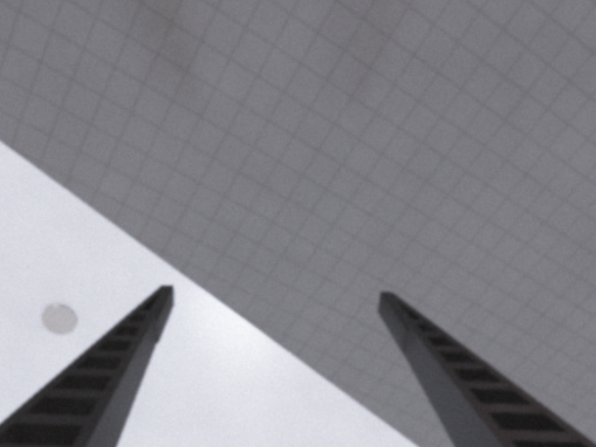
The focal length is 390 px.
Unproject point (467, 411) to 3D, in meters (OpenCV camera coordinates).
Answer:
(0.036, 0.041, 0.090)

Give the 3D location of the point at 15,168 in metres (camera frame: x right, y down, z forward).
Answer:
(-0.153, -0.030, 0.195)

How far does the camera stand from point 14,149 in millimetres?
193

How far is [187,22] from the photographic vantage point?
0.616ft

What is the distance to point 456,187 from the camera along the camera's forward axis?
24.1 centimetres

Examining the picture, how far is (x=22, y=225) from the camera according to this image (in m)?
0.206

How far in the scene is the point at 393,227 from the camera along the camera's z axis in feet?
0.798

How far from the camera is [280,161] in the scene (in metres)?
0.218

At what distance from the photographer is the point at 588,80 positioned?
0.231 meters

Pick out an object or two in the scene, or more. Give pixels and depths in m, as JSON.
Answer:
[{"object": "coin", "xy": [60, 320], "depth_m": 0.227}]

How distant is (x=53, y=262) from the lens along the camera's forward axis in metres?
0.216
